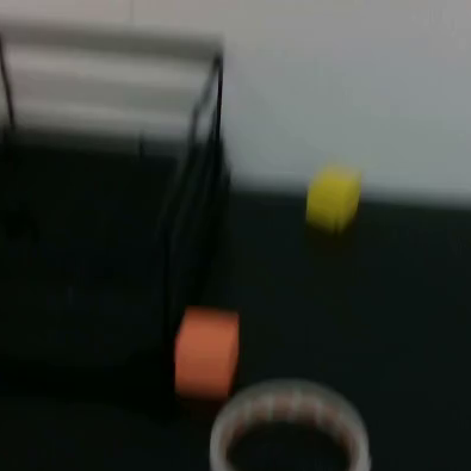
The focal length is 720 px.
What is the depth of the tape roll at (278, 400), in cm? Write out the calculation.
Real size ≈ 9.6 cm
Edge pixels: (210, 456), (369, 456)
Size in the image = 369 − 210 = 159 px
Distance from the camera = focal length × real size ÷ size in the image = 720 × 9.6 ÷ 159 = 43.5 cm
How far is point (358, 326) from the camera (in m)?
0.553
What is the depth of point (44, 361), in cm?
48.1
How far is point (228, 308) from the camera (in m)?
0.555
